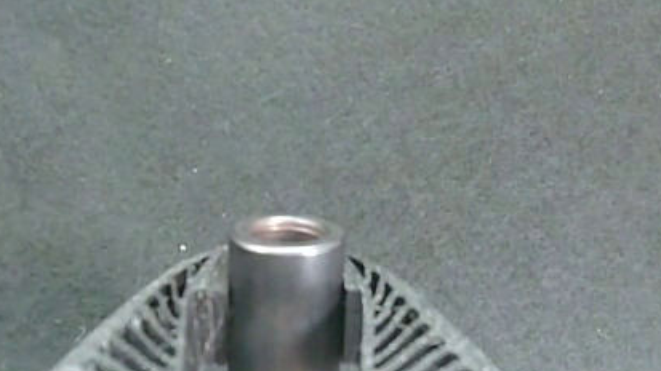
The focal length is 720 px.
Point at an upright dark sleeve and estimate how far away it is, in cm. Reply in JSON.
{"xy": [284, 357], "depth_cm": 11.8}
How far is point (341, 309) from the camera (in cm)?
12.2
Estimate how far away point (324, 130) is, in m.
0.19
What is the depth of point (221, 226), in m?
0.18
